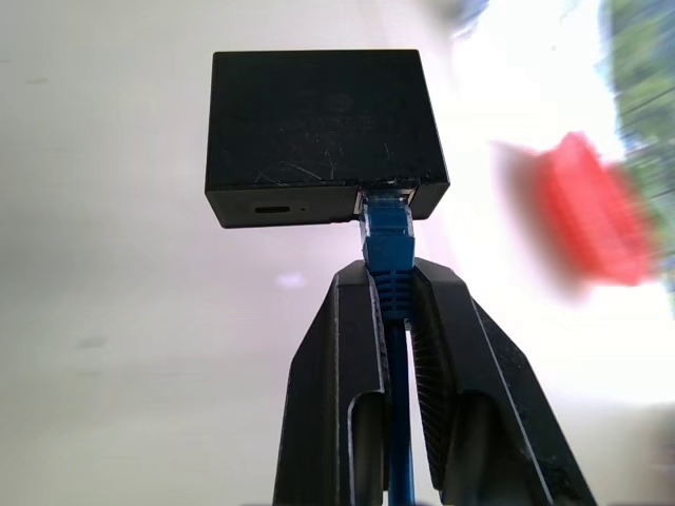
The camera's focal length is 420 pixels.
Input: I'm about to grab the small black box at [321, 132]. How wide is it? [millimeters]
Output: roughly 54 mm
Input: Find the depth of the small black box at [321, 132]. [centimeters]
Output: roughly 9.7 cm
